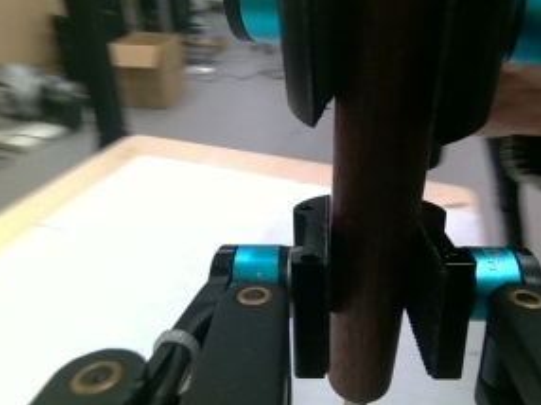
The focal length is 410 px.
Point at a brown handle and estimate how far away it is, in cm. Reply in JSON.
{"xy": [390, 14], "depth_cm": 6.5}
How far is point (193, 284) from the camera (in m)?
0.40
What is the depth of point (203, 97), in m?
2.75
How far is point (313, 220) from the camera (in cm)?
9.6
